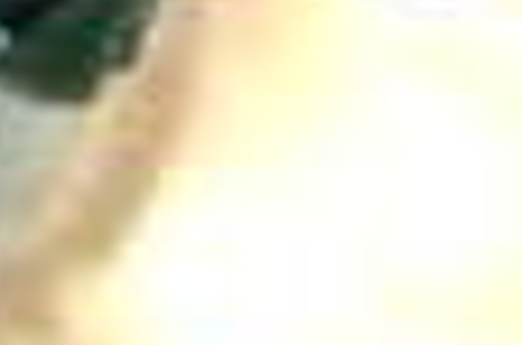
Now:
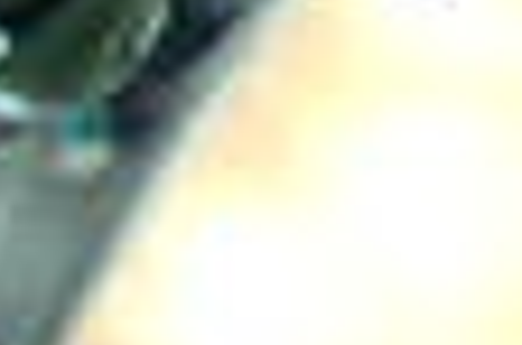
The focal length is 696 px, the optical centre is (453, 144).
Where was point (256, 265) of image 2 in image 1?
[186, 228]
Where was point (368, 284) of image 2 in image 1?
[303, 240]
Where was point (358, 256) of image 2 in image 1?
[291, 212]
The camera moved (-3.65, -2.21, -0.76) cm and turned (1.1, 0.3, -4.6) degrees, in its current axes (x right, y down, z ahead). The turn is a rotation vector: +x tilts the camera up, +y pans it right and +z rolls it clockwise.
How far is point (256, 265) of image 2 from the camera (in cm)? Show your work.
Same point in image 1: (186, 228)
Lens distortion: too large to triangulate
Depth by eye ≈ 32.1 cm
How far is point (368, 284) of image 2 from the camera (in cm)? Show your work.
Same point in image 1: (303, 240)
Lens distortion: small
Without the rotation = (303, 240) rotated by (-1.1, -0.3, 4.6) degrees = (291, 241)
Parallax in x = 291 − 368 = -77 px
Pixels from centre = 291 − 453 = -162 px
Depth = (focal length × move right − pixels from centre × move ahead) / parallax = (696 × (-3.65) − (-162) × (-0.76)) / (-77) = (-2540.4 − 123.12) / (-77) = -2663.52 / (-77) = 34.6 cm
